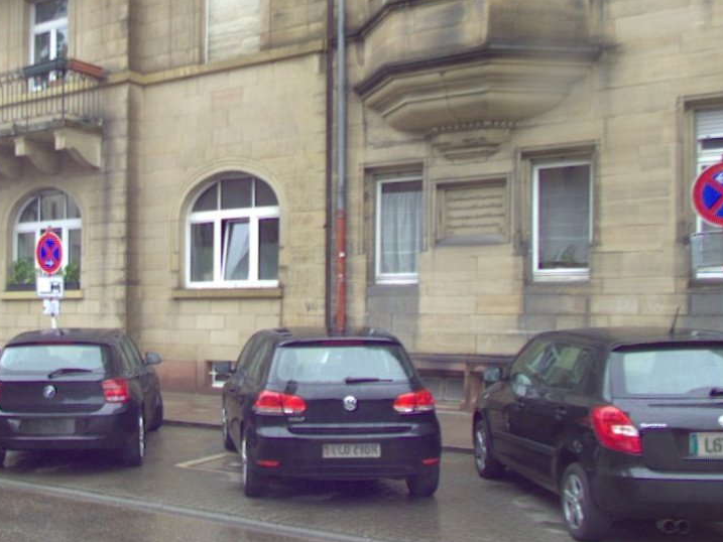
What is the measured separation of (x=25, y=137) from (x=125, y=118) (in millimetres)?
1808

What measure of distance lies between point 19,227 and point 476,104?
365 inches

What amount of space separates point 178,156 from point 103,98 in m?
1.88

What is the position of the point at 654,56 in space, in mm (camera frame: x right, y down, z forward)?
(3458, -2541, 13672)

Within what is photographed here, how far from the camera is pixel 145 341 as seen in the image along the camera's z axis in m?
17.2

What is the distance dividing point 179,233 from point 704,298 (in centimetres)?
799

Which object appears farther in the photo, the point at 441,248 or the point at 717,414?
the point at 441,248

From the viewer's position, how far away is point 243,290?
16.3m

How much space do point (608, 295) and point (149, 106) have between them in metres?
8.20

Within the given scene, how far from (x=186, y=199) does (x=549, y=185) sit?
5.81 metres

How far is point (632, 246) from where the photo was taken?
13.7 metres

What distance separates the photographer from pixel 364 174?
1545 centimetres

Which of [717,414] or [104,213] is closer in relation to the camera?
[717,414]

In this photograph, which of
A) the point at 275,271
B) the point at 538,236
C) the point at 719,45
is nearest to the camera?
the point at 719,45

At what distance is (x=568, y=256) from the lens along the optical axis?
47.7 ft

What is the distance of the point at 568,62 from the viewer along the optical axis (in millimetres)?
13808

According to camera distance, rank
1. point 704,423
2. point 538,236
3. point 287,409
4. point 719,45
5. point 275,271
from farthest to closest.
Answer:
point 275,271
point 538,236
point 719,45
point 287,409
point 704,423

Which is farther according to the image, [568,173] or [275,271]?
[275,271]

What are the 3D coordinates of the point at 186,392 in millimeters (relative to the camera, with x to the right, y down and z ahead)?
(-2913, 1986, 16718)

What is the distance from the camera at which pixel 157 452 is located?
37.6 ft

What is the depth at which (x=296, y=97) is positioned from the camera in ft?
52.3

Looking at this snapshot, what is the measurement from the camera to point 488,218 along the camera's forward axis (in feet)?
48.4

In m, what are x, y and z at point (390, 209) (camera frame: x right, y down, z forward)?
(0.39, -0.90, 15.62)
